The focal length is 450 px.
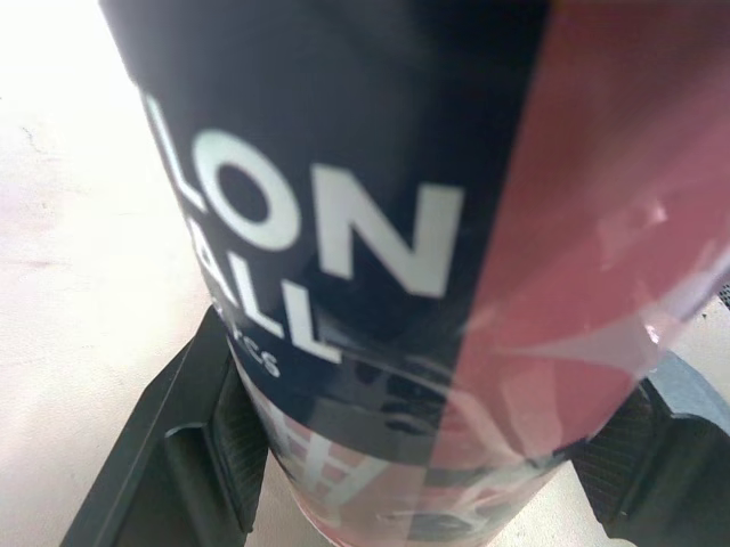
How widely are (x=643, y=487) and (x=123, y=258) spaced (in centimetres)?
14.0

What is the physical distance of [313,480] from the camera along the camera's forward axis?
0.066 metres

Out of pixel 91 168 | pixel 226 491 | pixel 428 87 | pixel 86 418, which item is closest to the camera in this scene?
pixel 428 87

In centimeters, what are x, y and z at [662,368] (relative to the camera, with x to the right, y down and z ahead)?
(4.2, 1.4, 6.4)

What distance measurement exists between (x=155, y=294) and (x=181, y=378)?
0.074 metres

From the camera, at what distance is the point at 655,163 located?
41mm

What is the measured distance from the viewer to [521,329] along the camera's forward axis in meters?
0.050

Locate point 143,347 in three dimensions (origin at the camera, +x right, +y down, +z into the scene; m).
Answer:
(-0.059, 0.019, 0.117)

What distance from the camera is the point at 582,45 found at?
34 mm

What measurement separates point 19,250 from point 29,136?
0.063 meters

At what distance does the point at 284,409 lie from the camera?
5.9 centimetres

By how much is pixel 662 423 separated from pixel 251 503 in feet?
0.198

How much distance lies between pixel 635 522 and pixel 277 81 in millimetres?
78

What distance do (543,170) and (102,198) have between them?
155 mm

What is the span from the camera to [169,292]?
13.0 centimetres

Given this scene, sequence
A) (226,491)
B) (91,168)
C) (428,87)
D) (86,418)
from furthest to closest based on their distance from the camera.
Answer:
(91,168) > (86,418) > (226,491) > (428,87)

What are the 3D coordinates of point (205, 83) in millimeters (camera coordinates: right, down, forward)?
(-15, -18, 43)

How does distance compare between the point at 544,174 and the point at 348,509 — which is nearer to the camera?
the point at 544,174

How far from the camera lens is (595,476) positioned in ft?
0.231

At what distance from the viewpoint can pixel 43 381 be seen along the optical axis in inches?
4.22

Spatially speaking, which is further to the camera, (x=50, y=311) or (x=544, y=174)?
(x=50, y=311)

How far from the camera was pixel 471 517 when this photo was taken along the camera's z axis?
6.6 centimetres

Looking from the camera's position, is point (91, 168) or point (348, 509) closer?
point (348, 509)
